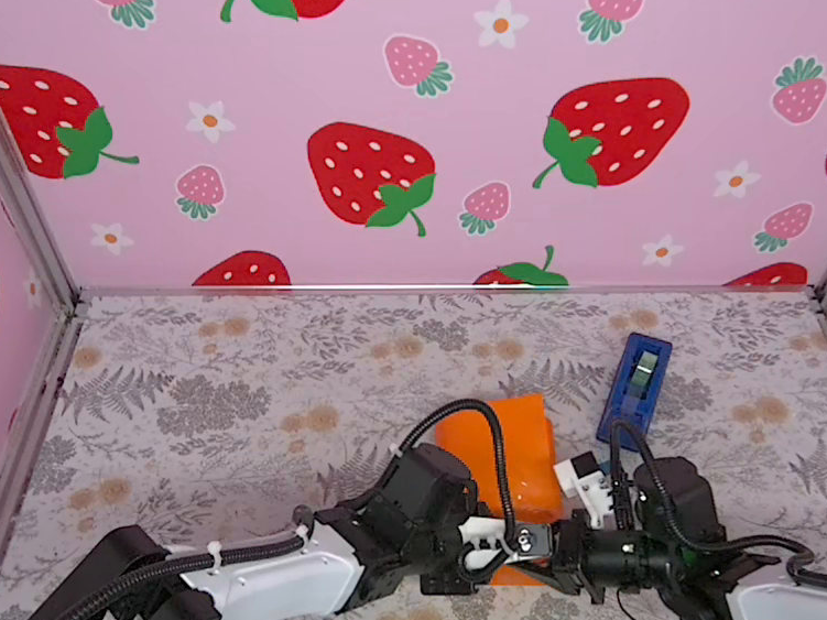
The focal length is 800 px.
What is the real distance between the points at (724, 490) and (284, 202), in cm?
71.4
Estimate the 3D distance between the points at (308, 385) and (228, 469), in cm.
16.8
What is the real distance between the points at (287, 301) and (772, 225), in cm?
73.5
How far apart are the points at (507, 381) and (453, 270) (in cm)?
22.2
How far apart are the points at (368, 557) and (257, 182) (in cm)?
66.3
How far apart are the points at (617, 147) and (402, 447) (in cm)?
59.8
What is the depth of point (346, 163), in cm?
110.9
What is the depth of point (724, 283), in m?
1.28
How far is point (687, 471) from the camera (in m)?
0.73
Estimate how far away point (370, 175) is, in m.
1.13
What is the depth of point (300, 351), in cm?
116.9
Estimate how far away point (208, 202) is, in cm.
115.3
